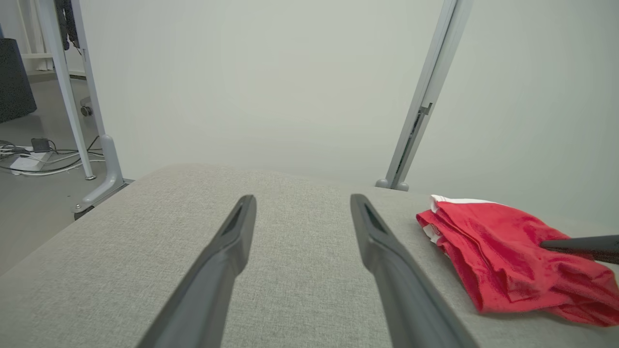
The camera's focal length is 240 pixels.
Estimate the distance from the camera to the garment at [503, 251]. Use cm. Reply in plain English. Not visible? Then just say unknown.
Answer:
Its depth is about 23.3 centimetres.
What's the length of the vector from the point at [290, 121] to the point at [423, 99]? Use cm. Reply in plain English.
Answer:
Around 39.8 centimetres.
